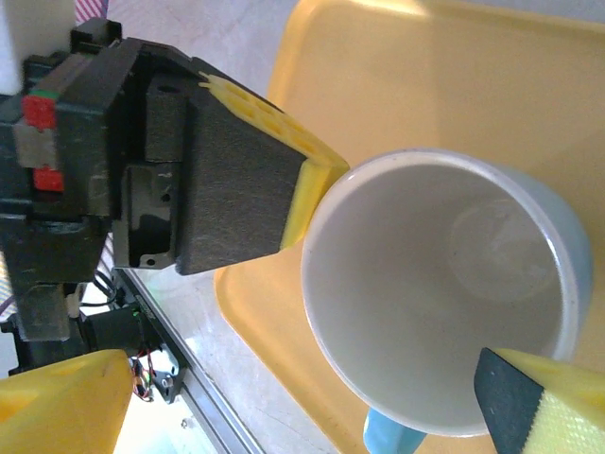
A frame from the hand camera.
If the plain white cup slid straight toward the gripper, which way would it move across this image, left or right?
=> Left.
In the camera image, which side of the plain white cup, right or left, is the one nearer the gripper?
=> Left.
